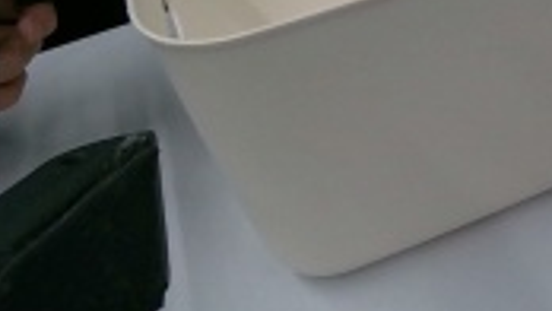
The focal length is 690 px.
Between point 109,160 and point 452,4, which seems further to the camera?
point 452,4

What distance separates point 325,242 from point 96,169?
0.22 meters

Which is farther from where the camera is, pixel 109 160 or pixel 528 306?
pixel 528 306

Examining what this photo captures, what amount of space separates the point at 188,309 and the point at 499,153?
16.2 cm

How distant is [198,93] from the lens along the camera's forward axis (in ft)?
0.79

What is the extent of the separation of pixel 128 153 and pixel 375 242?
8.99 inches

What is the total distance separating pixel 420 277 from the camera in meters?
0.31

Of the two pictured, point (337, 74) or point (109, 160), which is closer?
point (109, 160)

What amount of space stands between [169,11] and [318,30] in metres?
0.14

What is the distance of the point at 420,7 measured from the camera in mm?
223

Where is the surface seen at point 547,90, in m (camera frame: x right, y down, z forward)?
(0.109, -0.026, 0.264)

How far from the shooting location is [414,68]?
0.24 meters

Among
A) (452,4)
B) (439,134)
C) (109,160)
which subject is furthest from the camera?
(439,134)

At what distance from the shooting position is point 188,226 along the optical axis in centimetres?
37.9

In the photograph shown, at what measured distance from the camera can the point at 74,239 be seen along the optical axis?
0.252ft

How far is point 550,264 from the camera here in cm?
29.4

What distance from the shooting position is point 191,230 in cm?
37.7

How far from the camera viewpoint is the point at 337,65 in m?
0.23

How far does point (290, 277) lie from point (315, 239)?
0.152 feet

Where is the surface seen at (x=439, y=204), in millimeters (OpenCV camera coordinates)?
(71, 22, 296)

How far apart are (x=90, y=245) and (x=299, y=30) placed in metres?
0.15

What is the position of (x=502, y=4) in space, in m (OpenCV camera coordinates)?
(0.079, -0.053, 0.229)

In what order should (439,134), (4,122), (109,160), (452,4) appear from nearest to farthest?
1. (109,160)
2. (452,4)
3. (439,134)
4. (4,122)
